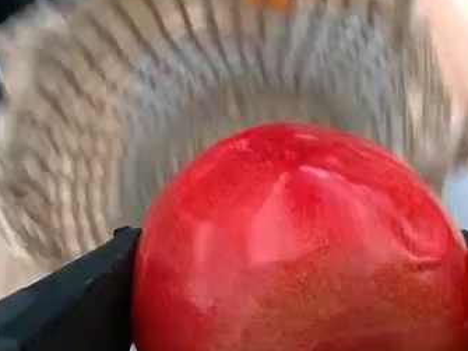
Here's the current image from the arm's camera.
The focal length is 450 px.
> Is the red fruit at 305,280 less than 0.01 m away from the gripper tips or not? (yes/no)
No
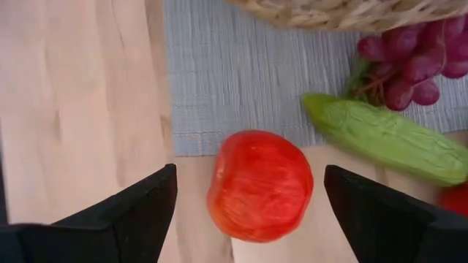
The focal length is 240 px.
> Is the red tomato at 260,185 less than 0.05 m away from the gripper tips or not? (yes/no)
Yes
